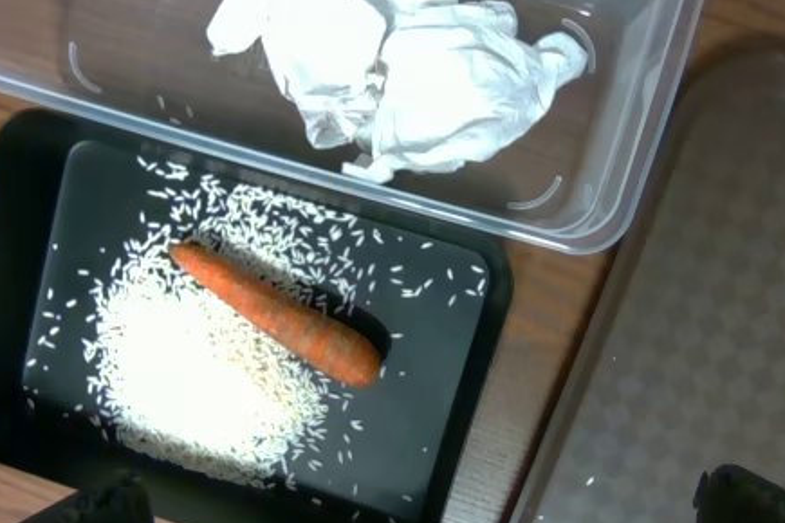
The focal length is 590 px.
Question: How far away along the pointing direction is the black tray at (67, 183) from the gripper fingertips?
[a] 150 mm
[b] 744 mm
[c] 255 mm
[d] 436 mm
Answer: [c] 255 mm

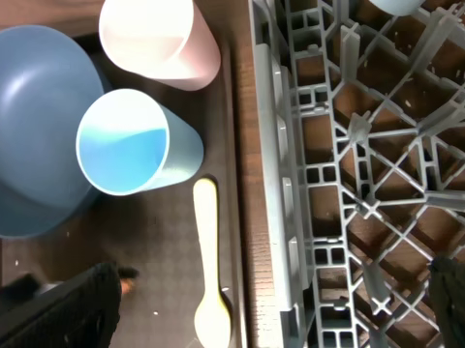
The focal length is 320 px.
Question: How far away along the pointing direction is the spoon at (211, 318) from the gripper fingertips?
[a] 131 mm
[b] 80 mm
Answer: [a] 131 mm

